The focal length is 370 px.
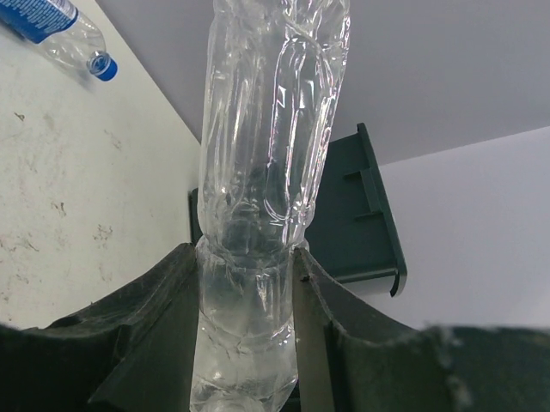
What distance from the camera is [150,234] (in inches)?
21.07

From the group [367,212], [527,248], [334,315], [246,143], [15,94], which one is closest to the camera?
[334,315]

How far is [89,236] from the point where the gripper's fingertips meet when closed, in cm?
32.0

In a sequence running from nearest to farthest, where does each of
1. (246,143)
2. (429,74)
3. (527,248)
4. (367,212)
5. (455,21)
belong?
(246,143)
(367,212)
(455,21)
(429,74)
(527,248)

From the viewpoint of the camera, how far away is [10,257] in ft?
0.981

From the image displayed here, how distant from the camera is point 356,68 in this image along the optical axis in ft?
2.331

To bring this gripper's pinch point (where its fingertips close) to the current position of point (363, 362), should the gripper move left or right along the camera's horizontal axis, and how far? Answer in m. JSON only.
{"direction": "right", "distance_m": 0.023}

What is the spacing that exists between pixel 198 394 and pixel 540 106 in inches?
40.15

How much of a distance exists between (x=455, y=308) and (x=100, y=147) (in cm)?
77.3

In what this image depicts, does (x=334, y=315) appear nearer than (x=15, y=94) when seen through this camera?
Yes

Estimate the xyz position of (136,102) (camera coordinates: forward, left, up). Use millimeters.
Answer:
(583, 222, 165)

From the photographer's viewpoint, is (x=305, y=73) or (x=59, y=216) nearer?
(x=305, y=73)

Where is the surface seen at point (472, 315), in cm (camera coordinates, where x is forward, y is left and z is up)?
(81.2, -42.3, -23.6)

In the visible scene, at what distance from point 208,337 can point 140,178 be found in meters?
0.440

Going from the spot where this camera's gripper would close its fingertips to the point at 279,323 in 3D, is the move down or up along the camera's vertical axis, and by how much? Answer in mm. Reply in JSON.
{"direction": "down", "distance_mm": 29}

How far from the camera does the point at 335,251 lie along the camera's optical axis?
582 mm

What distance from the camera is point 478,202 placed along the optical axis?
3.009ft

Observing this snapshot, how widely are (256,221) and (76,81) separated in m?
0.412

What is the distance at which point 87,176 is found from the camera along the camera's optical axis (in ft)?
1.388

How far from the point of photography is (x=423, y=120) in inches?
34.20

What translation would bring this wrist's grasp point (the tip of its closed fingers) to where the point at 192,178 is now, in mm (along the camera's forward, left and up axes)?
(603, 156, 75)

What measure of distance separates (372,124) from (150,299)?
836 millimetres

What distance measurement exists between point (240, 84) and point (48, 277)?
0.299m

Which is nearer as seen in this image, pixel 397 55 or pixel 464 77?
pixel 397 55

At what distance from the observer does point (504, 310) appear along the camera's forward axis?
0.802 m

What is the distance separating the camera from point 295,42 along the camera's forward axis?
0.138 meters

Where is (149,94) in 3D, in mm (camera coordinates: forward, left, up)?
(640, 219, 194)
